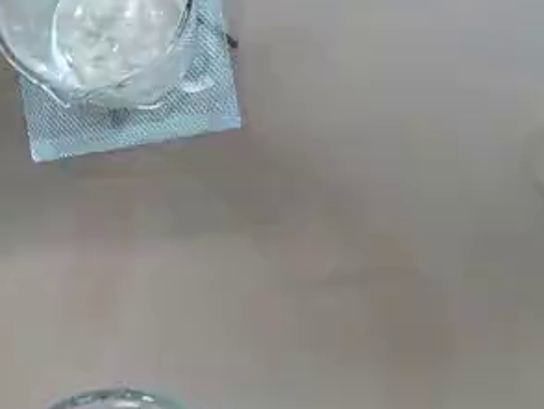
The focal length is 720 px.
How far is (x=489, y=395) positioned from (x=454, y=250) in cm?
11.5

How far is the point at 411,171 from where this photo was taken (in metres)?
0.558

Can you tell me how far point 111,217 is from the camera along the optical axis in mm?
548

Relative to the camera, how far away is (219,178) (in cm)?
55.0

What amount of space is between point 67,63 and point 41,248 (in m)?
0.278

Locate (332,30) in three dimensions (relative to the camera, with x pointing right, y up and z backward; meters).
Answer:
(0.043, 0.130, -0.547)

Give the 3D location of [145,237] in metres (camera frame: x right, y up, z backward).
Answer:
(-0.099, -0.026, -0.551)

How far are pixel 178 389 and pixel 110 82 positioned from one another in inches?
12.74

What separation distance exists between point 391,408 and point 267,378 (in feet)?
0.320

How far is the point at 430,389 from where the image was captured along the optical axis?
1.873ft

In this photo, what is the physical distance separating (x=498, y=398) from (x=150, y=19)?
41.7 cm

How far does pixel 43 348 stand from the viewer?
1.814ft

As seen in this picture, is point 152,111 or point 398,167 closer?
point 152,111

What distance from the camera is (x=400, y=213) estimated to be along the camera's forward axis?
560 millimetres

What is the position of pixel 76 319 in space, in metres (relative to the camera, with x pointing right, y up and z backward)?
(-0.155, -0.091, -0.553)

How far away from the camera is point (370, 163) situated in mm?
556

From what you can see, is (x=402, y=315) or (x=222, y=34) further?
(x=402, y=315)

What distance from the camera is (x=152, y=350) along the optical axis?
558 mm

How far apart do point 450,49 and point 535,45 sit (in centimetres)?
6.1

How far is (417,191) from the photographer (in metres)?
0.559
